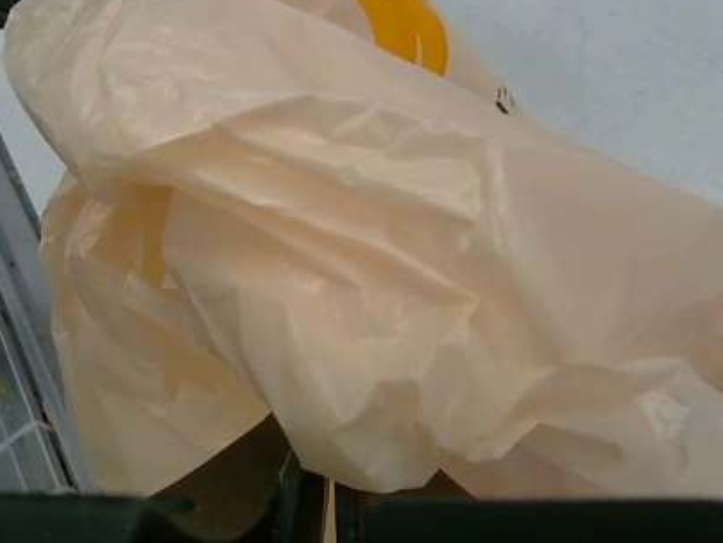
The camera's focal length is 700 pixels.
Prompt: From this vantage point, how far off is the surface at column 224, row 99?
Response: 94 mm

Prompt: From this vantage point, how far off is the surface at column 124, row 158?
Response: 92 mm

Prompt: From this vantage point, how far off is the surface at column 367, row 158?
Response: 94 mm

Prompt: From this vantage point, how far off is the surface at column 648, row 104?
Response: 406 mm

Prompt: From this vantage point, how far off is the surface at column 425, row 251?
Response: 93 mm

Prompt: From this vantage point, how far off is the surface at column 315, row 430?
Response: 86 mm

